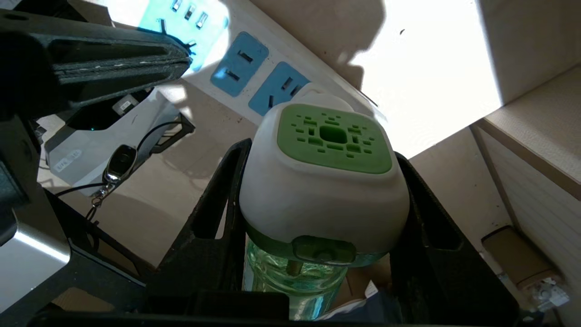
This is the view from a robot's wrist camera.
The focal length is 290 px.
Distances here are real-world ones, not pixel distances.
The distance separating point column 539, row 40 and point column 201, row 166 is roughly 1.07 m.
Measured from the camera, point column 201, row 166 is 1.12 m away.
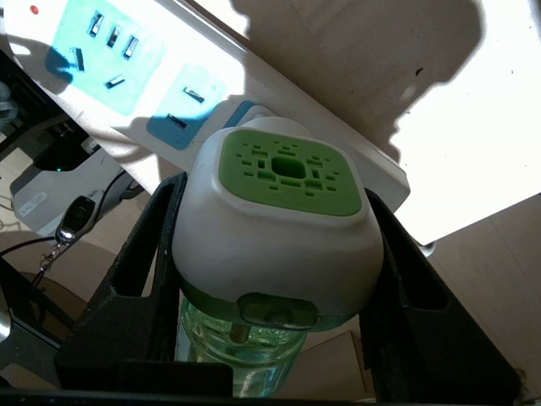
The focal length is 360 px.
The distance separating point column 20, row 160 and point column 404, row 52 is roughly 1.11 m.
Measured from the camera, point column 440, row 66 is 0.16 m away.
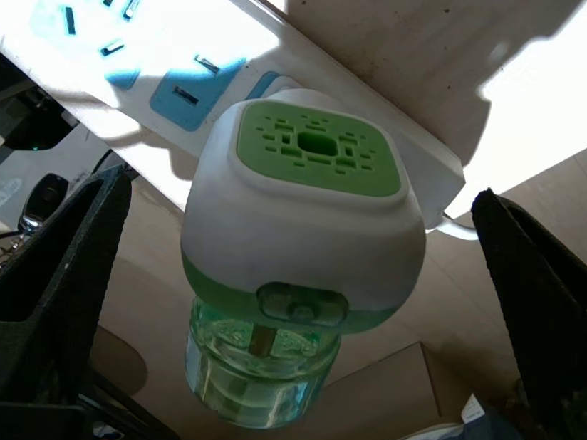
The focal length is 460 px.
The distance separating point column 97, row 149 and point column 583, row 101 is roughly 0.73 m.
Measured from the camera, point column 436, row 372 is 1.32 m away.
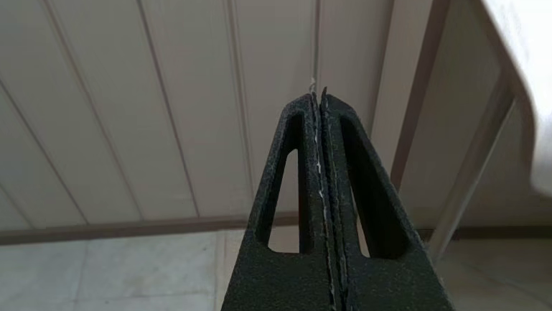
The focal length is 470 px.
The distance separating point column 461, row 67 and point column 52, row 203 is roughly 0.90 m.
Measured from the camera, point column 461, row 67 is 0.71 m away.
